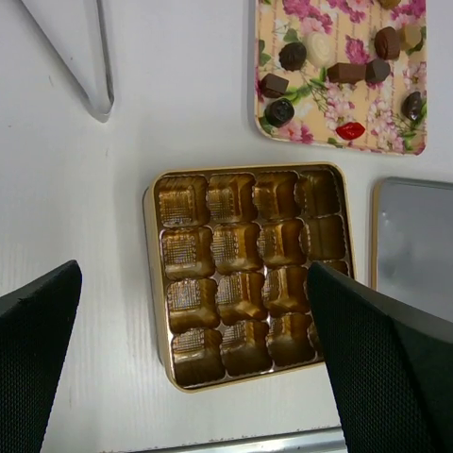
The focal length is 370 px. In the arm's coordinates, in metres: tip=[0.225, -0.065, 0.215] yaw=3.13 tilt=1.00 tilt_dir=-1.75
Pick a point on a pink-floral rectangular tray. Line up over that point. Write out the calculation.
Pink-floral rectangular tray: at (326, 106)
Where the gripper would land: (142, 269)
Gap right in the image ≈ 0.195 m
Gap up in the image ≈ 0.175 m
Image right, in the arm's axes = (cos(yaw), sin(yaw)) = (cos(3.13), sin(3.13)) = (-1.000, 0.012)
Image up, in the arm's axes = (-sin(yaw), cos(yaw)) = (-0.012, -1.000)
Move = gap right × image right + gap up × image up = 0.195 × (-1.000, 0.012) + 0.175 × (-0.012, -1.000) = (-0.197, -0.173) m
Target = tip + move = (0.225, -0.065) + (-0.197, -0.173) = (0.028, -0.238) m
Length of the move = √((-0.197)² + (-0.173)²) = 0.262 m
Lined up to begin with (within 0.02 m)? 0.262 ≥ 0.02, so no
